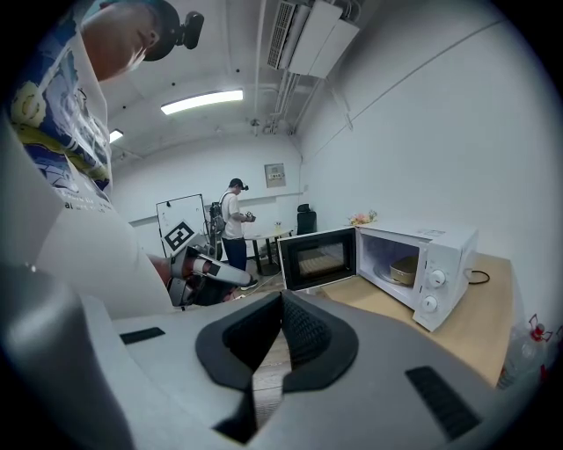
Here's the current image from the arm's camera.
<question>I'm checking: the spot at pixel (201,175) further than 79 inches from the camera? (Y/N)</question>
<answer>Y</answer>
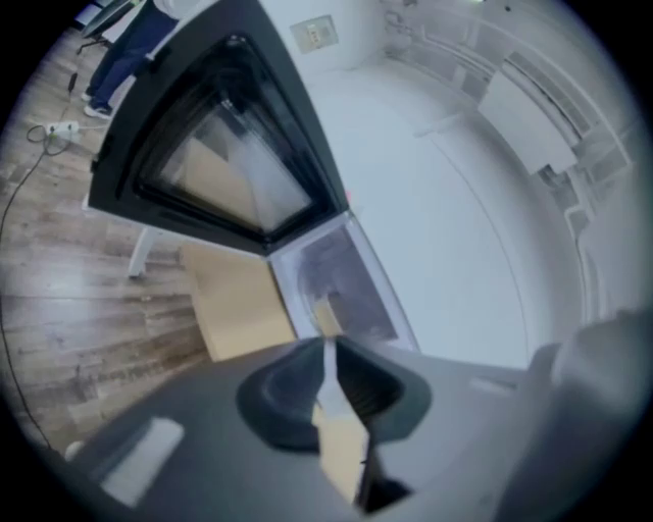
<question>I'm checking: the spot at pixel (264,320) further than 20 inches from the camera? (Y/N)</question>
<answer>N</answer>
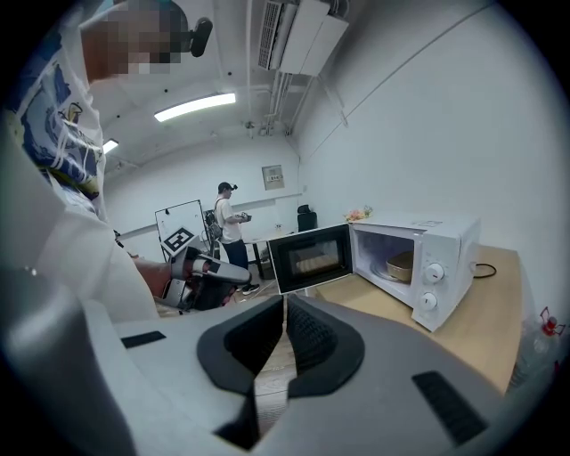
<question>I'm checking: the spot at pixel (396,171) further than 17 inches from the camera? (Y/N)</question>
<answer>Y</answer>
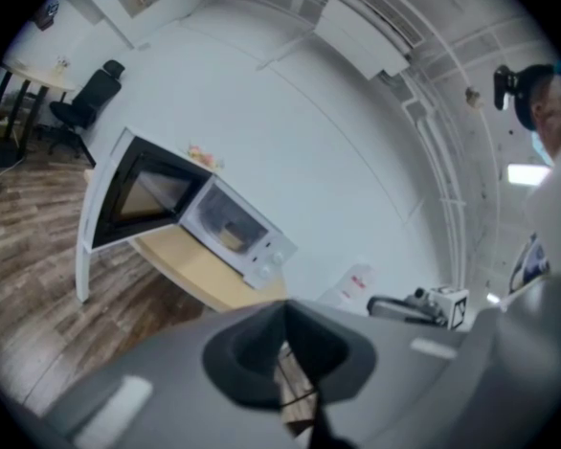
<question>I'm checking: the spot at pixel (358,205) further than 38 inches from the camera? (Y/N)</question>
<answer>Y</answer>
